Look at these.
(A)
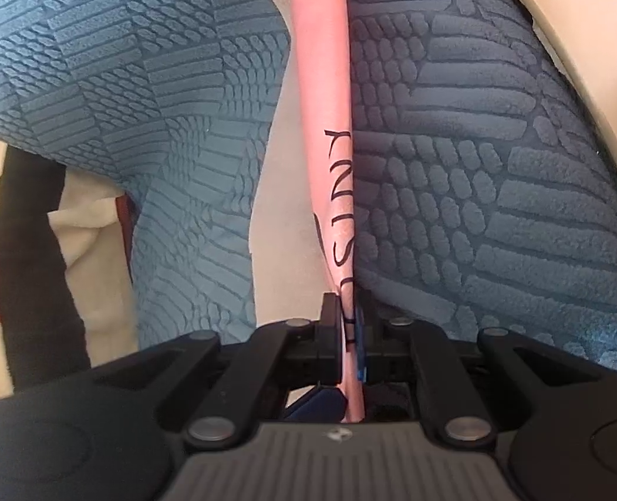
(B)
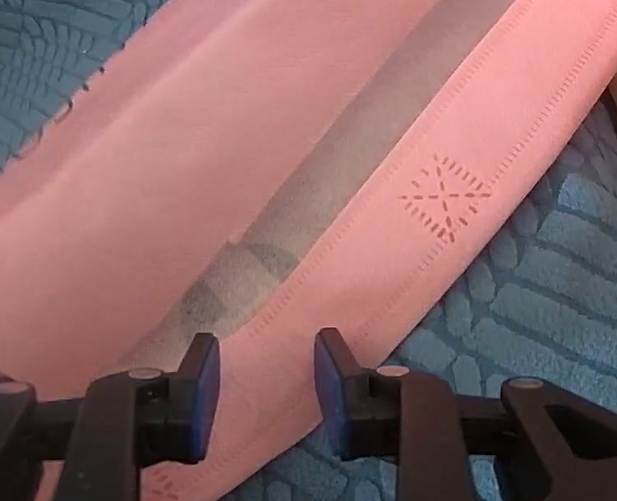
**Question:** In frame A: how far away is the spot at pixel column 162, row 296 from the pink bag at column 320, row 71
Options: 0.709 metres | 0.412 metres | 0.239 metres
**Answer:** 0.239 metres

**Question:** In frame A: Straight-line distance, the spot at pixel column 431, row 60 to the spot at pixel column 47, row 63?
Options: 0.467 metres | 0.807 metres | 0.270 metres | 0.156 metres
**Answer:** 0.270 metres

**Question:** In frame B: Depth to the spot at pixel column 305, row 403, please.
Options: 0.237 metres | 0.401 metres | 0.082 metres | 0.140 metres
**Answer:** 0.140 metres

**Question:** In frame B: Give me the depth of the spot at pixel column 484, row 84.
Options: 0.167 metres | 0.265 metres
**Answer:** 0.167 metres

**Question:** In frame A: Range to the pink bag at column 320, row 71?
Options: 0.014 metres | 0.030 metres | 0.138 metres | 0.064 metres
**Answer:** 0.138 metres

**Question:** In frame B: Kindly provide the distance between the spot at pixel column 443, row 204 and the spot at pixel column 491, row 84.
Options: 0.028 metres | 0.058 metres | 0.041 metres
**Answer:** 0.041 metres

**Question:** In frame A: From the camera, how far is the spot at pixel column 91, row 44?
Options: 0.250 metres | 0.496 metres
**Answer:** 0.250 metres

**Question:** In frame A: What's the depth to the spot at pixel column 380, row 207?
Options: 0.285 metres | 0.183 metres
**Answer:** 0.183 metres

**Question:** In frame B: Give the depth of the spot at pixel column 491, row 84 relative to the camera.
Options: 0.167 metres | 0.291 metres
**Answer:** 0.167 metres

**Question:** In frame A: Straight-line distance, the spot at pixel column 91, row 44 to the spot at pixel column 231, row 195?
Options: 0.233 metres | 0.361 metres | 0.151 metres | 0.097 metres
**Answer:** 0.151 metres

